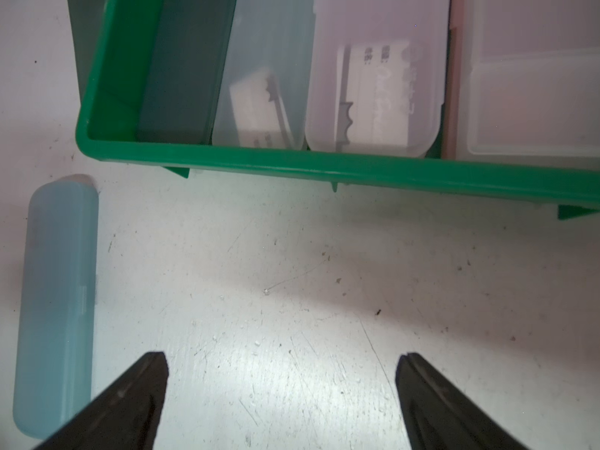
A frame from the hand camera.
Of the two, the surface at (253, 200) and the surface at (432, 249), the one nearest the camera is the surface at (432, 249).
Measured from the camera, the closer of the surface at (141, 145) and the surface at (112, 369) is the surface at (141, 145).
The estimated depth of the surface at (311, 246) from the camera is 7.6in.
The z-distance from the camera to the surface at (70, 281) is 8.9in.
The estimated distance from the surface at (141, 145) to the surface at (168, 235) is 3.3in.
